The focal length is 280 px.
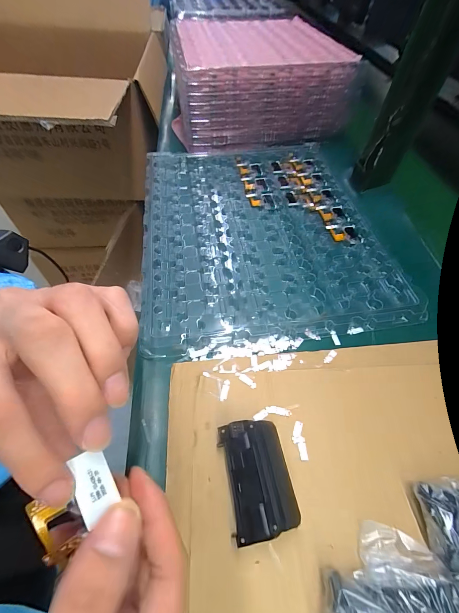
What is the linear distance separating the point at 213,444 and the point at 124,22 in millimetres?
1048

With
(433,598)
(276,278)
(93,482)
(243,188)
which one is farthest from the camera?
(243,188)

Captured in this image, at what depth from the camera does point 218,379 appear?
252 millimetres

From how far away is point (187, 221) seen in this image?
0.391 m

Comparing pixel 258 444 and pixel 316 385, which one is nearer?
pixel 258 444

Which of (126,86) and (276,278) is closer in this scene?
(276,278)

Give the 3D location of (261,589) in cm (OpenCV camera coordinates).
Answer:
(2.0, 17.7, 17.3)

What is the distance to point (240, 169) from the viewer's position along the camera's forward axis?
0.470 meters

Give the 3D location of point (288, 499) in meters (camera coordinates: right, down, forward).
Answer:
(0.041, 0.134, 0.193)

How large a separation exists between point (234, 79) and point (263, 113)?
0.227 ft

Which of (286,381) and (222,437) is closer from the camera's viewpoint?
(222,437)

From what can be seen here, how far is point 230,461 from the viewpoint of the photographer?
20.1cm

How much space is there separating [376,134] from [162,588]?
49.9 centimetres

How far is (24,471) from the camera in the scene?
4.42 inches

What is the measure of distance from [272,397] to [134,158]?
0.618 metres

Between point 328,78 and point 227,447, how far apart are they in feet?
1.890

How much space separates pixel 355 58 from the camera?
467mm

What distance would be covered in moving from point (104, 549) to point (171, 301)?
223 millimetres

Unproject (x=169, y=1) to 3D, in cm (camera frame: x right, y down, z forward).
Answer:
(-26.9, -136.7, 124.3)

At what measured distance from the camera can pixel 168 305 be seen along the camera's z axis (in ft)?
1.001

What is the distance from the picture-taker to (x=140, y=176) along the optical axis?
25.94 inches

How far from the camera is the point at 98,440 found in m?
0.113

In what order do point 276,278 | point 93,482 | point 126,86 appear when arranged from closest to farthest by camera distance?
point 93,482 → point 276,278 → point 126,86
